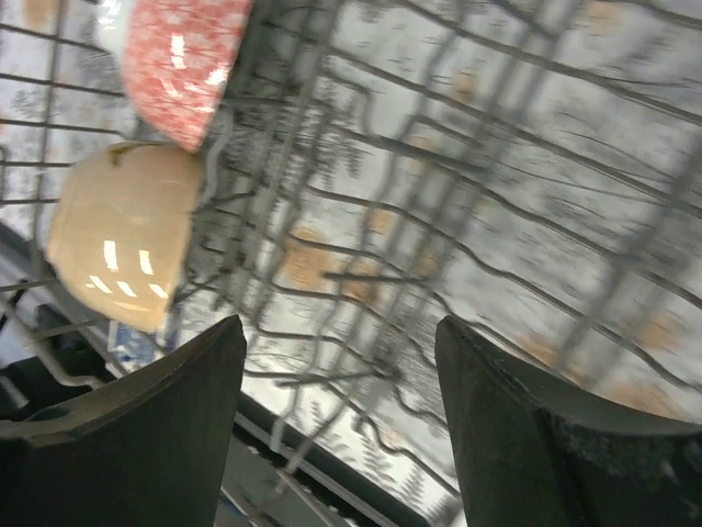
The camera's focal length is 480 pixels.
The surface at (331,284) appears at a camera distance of 283 mm.
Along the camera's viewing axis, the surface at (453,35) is 226 mm out.
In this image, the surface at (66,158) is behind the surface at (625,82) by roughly 232 mm.
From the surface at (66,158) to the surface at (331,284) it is 304 mm.
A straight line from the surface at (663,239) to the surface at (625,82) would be 65 mm long.
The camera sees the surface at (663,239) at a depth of 192 mm.
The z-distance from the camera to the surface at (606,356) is 209 mm.
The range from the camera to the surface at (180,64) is 199 mm.
